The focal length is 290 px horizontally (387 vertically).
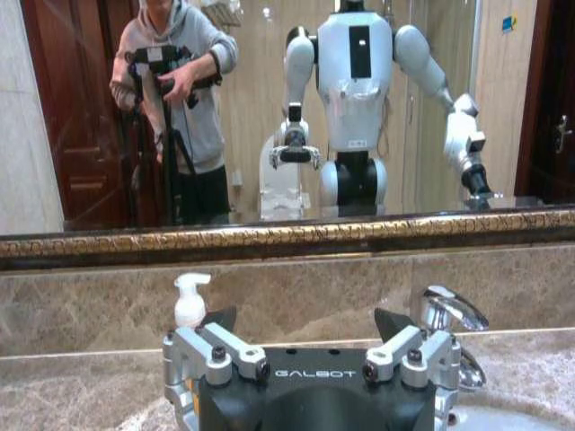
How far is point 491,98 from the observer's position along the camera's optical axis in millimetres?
1559

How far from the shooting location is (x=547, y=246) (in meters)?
0.447

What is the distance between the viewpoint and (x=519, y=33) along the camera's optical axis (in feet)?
4.544

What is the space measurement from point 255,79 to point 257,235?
7.205ft

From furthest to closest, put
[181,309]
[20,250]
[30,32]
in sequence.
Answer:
[30,32], [20,250], [181,309]

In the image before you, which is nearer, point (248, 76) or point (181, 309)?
point (181, 309)

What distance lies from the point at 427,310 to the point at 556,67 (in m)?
1.383

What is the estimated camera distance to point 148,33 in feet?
4.209

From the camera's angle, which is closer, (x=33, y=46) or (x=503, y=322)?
(x=503, y=322)

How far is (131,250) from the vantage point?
446 mm

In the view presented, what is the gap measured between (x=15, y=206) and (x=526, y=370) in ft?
4.077

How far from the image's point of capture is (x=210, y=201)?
58.21 inches

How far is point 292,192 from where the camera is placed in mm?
2294

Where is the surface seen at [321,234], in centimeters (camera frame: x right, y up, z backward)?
(4.5, -1.7, -43.6)

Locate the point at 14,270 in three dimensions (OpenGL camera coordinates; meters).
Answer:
(-0.425, -0.059, -0.456)

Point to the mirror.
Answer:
(269, 116)

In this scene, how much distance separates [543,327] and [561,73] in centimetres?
117.3

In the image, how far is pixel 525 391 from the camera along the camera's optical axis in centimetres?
38.3
